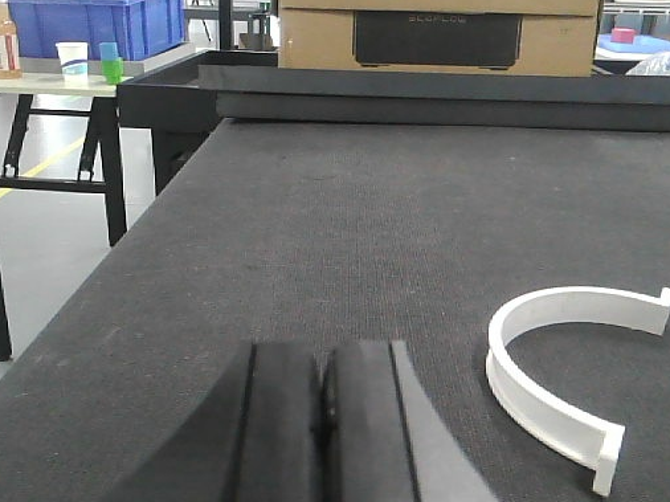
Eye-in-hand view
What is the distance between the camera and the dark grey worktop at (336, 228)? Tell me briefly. I'd say 59.0 cm.
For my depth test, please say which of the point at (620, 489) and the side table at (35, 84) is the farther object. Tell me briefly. The side table at (35, 84) lies farther out.
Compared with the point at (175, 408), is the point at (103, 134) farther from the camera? yes
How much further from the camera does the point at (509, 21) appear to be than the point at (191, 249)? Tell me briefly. Approximately 38.2 cm.
